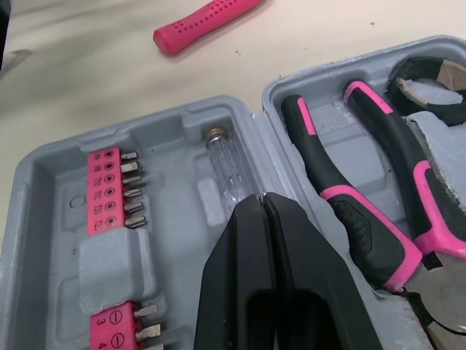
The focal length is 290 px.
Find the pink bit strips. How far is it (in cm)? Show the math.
Position in the image: (113, 186)
Edges: (86, 192), (121, 190)
Apparent span = sqrt((121 - 86)**2 + (192 - 190)**2) = 35 px
True span ~ 1.7 cm
Distance = focal length * true span / apparent span = 290 * 1.7 / 35 = 14.1 cm
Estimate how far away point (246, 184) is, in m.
0.135
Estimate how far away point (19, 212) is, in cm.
12.6
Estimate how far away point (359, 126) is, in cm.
15.0
